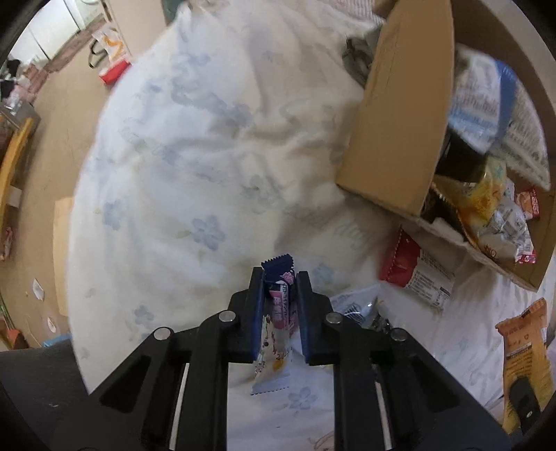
viewer distance to point <370, 275>: 14.2 centimetres
point <244, 249> depth estimate: 12.9 centimetres
point <452, 178> depth value: 10.3 centimetres
which nearer point <211, 167> vs point <391, 359>: Point <391, 359>
more remote of point <337, 356> and point <318, 376>: Point <318, 376>
distance point <211, 167> to point <452, 178>: 16.0 centimetres
